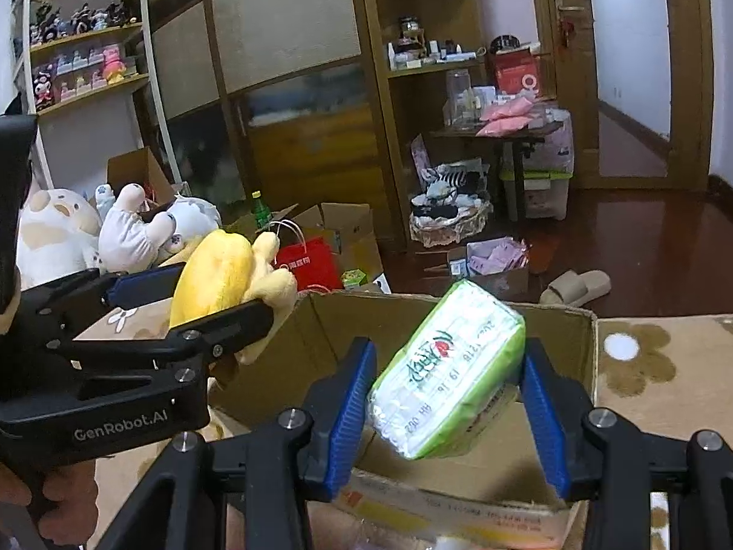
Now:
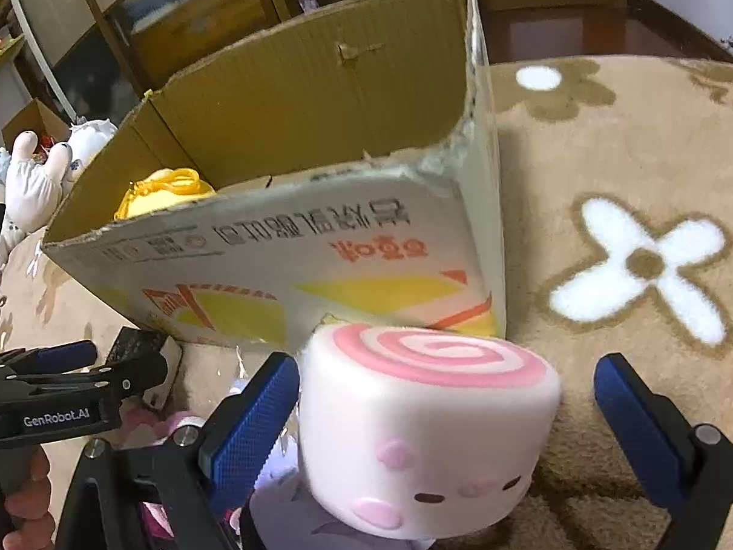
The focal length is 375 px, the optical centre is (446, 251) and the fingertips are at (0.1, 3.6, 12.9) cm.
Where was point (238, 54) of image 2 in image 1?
[401, 300]
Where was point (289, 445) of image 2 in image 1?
out of view
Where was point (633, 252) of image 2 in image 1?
[653, 511]
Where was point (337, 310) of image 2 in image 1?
[469, 534]
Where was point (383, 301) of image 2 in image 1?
[501, 538]
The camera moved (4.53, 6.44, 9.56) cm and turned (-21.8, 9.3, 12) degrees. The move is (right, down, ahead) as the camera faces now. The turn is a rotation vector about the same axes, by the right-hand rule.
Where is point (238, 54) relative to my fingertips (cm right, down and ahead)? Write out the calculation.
In image 1: (401, 300)
Lens distortion: too large to triangulate
Estimated depth ≈ 17.9 cm
Right of the camera ≈ -12.7 cm
Down from the camera ≈ -12.0 cm
Offset = (right, down, depth) - fingertips = (-12.7, -12.0, 17.9) - (0.1, 3.6, 12.9) = (-12.8, -15.6, 5.0) cm
Between the fingers? no
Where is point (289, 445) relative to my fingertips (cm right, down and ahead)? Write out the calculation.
In image 1: out of view, so can't triangulate
Estimated depth ≈ 11.6 cm
Right of the camera ≈ -5.8 cm
Down from the camera ≈ 7.2 cm
Offset = (right, down, depth) - fingertips = (-5.8, 7.2, 11.6) - (0.1, 3.6, 12.9) = (-5.9, 3.6, -1.3) cm
Between the fingers? no
